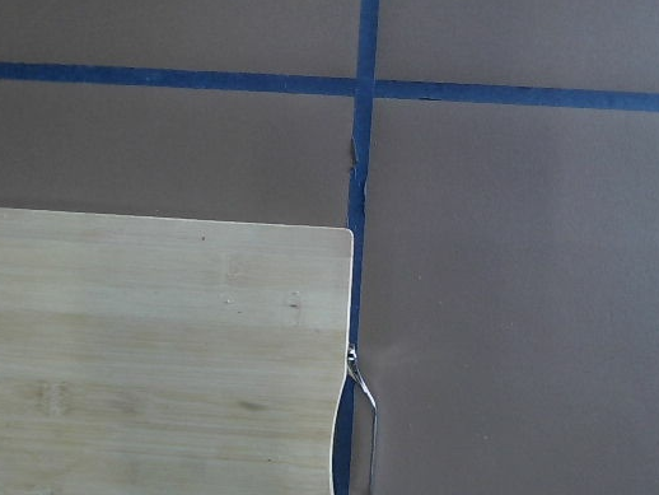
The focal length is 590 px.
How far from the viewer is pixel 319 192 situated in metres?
0.34

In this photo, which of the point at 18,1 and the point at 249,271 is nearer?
the point at 249,271

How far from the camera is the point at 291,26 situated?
1.128ft

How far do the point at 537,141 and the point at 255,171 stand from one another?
0.533 ft

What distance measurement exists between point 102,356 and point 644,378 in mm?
304

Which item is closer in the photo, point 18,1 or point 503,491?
point 503,491

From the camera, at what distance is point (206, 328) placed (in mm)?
324

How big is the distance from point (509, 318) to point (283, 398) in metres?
0.14

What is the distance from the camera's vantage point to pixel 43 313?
0.33 meters

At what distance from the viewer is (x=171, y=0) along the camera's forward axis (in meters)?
0.35

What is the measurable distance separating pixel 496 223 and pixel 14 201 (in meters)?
0.28

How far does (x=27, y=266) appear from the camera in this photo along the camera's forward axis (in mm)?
330

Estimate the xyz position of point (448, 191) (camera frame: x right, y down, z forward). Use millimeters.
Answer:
(68, -32, 335)

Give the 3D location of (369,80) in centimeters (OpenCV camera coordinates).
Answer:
(2.3, -9.6, 34.0)

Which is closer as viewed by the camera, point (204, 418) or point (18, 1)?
point (204, 418)

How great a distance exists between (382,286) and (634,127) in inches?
6.69

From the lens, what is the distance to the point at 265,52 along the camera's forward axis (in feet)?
1.13

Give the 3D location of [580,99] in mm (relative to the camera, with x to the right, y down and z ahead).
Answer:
(143, -84, 333)

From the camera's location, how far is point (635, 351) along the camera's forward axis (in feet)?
1.07

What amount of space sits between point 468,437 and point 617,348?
0.324ft

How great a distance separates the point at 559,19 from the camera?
13.23 inches
